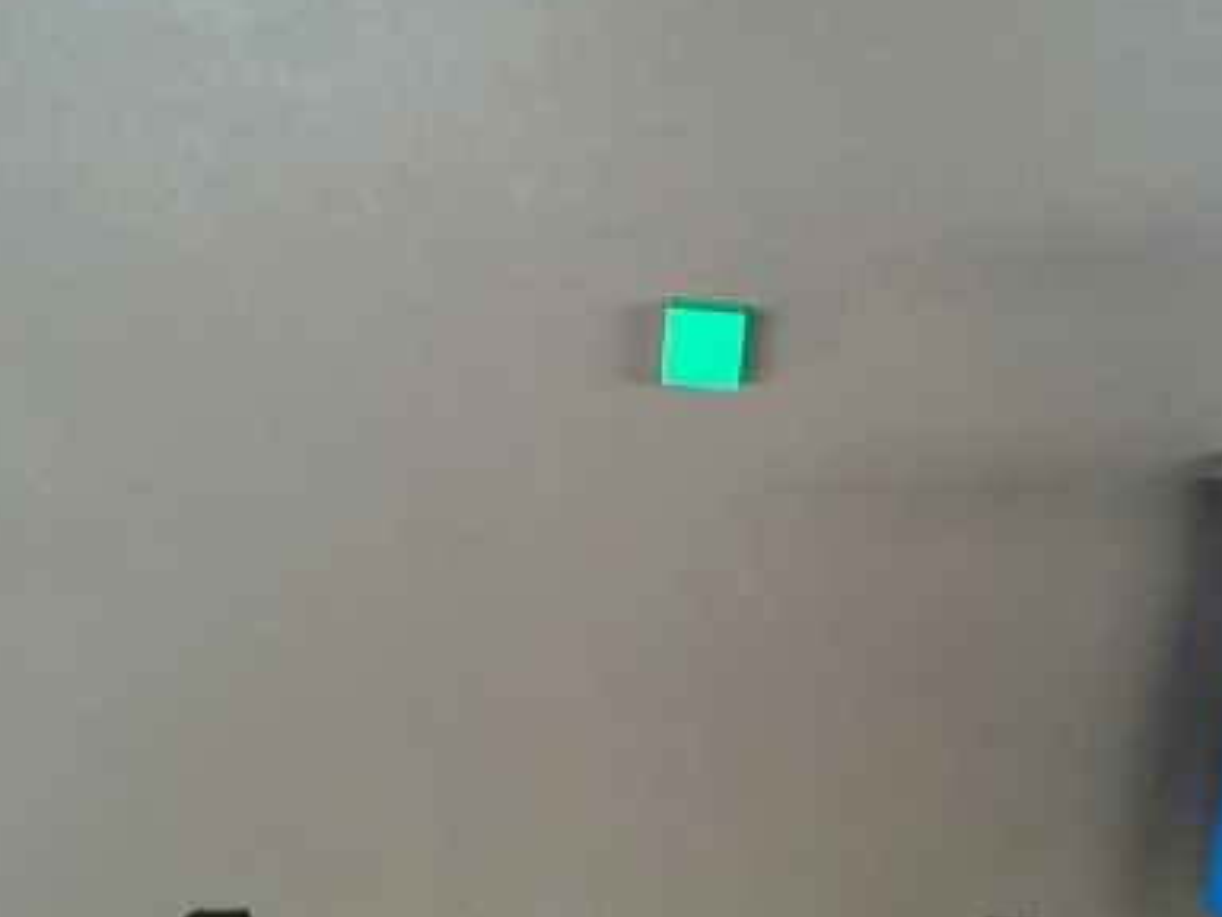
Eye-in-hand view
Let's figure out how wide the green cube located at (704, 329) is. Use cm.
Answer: Around 3.8 cm
